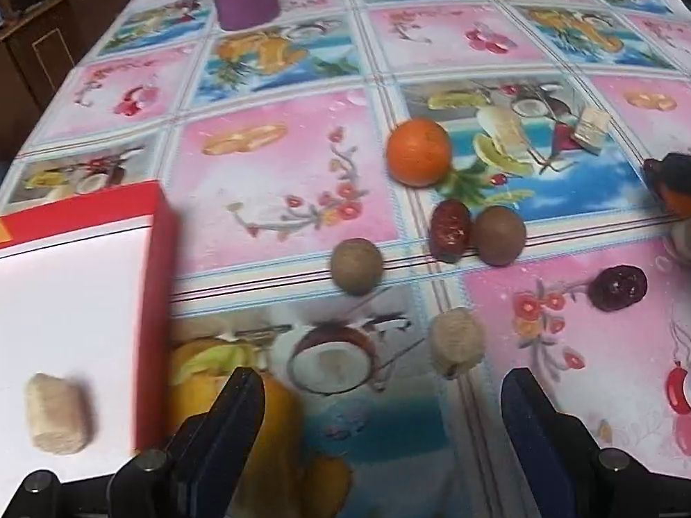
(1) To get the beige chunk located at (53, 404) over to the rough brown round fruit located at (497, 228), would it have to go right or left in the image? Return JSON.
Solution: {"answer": "right"}
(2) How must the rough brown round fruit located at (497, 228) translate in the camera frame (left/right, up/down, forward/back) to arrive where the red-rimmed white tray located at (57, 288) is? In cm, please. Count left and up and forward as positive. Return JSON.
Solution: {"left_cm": 21.5, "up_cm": -2.7, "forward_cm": 0.7}
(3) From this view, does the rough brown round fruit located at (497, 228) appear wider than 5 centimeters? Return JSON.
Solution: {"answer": false}
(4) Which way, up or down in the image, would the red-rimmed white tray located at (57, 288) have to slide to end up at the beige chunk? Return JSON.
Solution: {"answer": "down"}
